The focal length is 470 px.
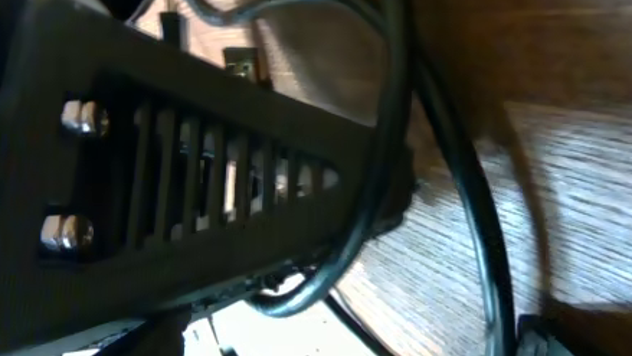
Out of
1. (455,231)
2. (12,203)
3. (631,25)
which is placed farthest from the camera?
(455,231)

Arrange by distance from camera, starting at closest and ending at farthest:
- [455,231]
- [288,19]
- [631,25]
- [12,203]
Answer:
[631,25] < [12,203] < [455,231] < [288,19]

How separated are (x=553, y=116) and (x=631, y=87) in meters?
0.013

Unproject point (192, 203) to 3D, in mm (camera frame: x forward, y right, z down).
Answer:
(89, -23, 5)

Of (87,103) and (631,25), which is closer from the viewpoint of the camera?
(631,25)

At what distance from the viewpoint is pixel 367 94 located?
11.6 cm

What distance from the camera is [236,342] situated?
50.7 cm

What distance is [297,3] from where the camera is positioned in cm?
12.8

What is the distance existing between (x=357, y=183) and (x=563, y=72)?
43mm

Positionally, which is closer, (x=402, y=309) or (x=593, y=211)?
(x=593, y=211)

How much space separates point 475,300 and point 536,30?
6.6cm

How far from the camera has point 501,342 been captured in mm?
95

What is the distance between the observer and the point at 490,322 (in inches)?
3.72

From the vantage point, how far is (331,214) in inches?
3.57

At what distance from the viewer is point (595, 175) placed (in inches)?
2.72

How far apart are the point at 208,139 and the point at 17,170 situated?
0.031m

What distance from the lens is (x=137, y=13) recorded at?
0.143 metres

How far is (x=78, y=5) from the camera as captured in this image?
0.084m

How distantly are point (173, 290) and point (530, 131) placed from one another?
0.067 metres

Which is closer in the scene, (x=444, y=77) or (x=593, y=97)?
(x=593, y=97)

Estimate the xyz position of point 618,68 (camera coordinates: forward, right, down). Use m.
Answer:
(0.060, 0.042, -0.015)

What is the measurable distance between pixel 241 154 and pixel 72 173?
0.093ft

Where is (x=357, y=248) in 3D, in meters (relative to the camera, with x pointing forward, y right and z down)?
(0.093, 0.008, 0.014)
